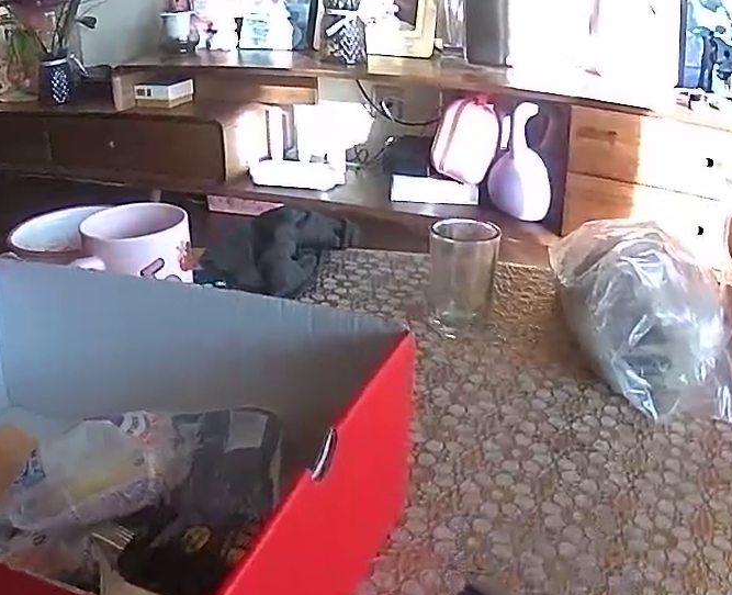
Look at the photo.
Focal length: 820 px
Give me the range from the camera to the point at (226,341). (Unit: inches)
16.8 in
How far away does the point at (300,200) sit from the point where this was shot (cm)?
201.9 cm
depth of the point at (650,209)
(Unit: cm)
166.1 cm
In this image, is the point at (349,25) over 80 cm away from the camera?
Yes
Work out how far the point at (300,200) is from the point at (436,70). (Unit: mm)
468 mm
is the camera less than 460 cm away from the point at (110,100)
Yes
